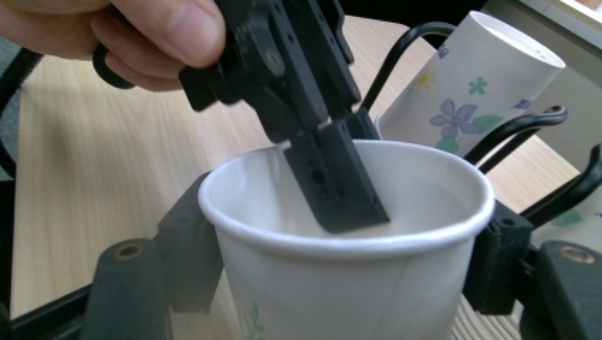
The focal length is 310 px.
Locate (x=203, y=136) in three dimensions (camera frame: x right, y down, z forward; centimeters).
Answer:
(-7.6, -2.6, 24.2)

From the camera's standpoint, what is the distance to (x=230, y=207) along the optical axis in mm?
86

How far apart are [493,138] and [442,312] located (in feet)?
0.341

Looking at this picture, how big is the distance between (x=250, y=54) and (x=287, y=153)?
0.030 metres

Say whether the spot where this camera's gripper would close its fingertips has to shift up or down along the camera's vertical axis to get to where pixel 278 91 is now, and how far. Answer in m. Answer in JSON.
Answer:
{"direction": "up", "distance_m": 0.030}

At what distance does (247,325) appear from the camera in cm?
7.2

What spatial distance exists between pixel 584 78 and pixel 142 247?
1.612 m

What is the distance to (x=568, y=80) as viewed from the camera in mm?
1208

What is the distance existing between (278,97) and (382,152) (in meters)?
0.038

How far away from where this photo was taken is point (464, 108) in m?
0.157

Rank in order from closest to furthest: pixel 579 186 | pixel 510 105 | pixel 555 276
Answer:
1. pixel 555 276
2. pixel 579 186
3. pixel 510 105

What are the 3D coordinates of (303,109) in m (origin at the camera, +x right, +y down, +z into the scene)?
(0.001, -0.019, 0.096)

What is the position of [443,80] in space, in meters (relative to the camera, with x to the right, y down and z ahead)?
(0.075, -0.047, 0.161)

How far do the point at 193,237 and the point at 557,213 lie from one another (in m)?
0.145

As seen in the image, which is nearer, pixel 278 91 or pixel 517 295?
pixel 517 295

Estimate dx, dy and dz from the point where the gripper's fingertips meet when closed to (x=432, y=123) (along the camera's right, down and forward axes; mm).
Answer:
(63, -32, 56)

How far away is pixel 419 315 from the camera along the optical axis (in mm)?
62

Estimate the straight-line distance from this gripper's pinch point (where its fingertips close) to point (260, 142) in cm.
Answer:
15.5

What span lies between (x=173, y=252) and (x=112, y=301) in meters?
0.020

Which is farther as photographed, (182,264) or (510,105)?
(510,105)

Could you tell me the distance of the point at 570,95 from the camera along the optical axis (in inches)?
47.73

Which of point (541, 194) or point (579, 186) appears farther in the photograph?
point (541, 194)

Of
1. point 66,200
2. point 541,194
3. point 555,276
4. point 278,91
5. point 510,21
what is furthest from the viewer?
point 510,21

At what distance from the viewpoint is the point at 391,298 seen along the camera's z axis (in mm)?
57

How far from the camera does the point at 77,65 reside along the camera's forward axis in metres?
0.248

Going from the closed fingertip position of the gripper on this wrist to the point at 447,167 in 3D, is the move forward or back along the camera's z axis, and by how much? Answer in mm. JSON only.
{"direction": "back", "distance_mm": 26}

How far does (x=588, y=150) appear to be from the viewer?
1.191m
